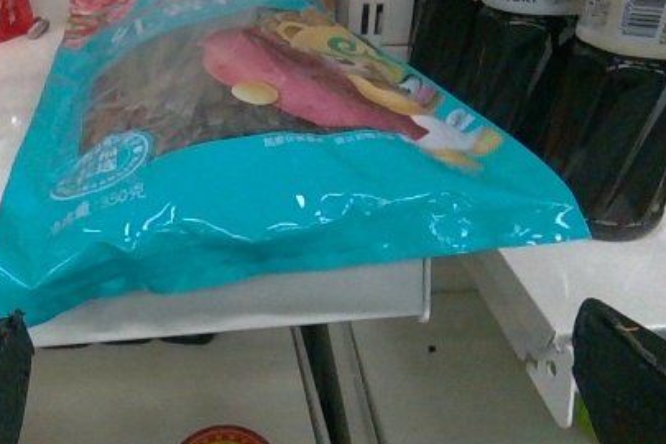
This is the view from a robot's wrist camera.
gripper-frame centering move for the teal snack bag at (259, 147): right by 0.1 cm, then down by 3.6 cm
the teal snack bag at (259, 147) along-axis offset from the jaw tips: 14.1 cm
